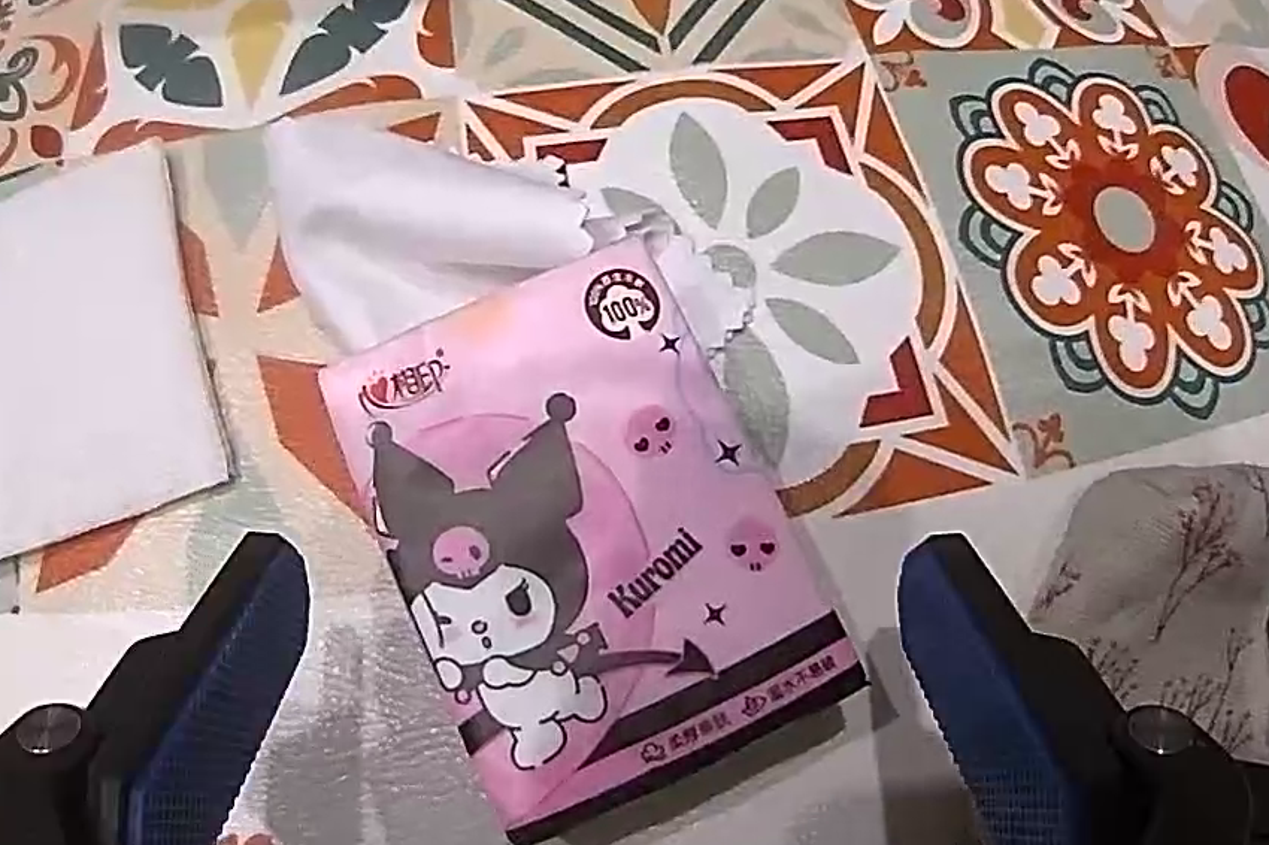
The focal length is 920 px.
If the image were displayed upside down on a monitor, which of the white tissue at pixel 406,232 or the pink plastic tissue pack at pixel 593,560 would a viewer see further down the screen? Answer in JSON.
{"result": "the white tissue"}
Assuming grippers parked at each side edge of the image and the closer one picks things up, will the right gripper pick up the white tissue at pixel 406,232? Answer in JSON.
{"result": "no"}
To move the white square napkin at pixel 41,366 farther from the middle of the picture, which way would it have to go, right or left? Answer in JSON.
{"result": "left"}
